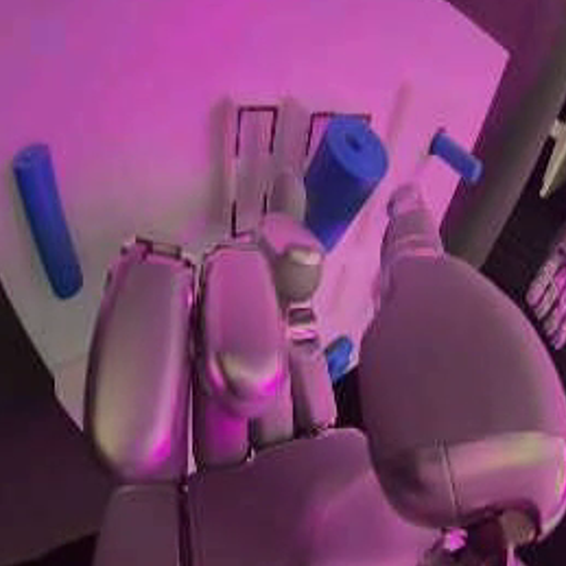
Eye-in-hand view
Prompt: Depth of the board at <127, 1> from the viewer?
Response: around 2.8 inches

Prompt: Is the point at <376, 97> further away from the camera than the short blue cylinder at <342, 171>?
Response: yes

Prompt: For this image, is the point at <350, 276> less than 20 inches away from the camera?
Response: yes

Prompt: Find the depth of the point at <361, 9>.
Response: around 4.2 inches

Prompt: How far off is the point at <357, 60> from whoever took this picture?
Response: around 4.8 inches

